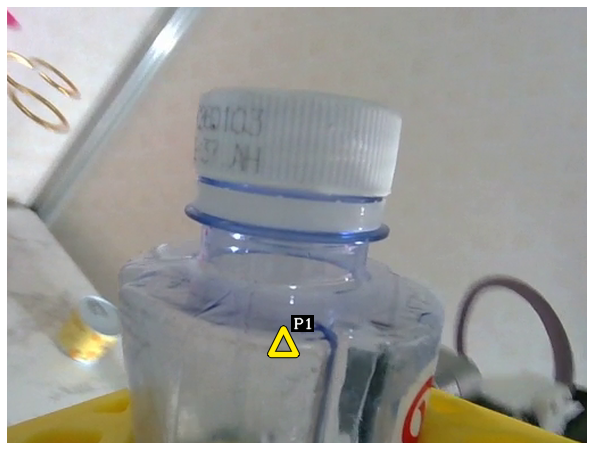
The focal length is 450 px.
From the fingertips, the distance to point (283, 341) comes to 4.1 cm.
